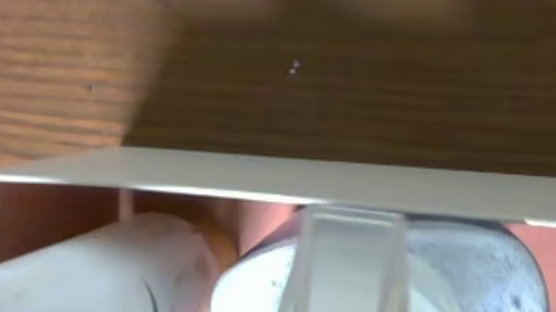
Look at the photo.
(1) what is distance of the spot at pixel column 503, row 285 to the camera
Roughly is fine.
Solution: Roughly 13 centimeters from the viewpoint.
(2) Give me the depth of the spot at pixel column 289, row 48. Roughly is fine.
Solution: Looks like 24 centimeters.
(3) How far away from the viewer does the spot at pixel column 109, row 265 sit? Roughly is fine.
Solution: About 16 centimeters from the camera.
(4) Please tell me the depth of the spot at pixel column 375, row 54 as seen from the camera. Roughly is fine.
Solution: Maybe 23 centimeters.
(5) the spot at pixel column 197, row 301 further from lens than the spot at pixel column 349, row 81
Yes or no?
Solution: no
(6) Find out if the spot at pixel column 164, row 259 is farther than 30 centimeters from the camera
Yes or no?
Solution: no
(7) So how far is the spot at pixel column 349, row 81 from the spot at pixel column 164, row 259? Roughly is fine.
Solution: About 10 centimeters.
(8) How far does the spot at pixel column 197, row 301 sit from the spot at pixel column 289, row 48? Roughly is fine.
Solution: Roughly 10 centimeters.
